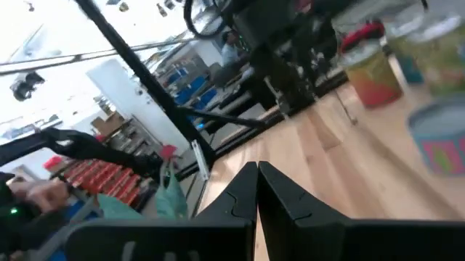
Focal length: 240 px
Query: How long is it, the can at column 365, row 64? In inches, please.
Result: It measures roughly 4.4 in.
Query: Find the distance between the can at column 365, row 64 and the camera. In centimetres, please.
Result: That's 39.1 cm.
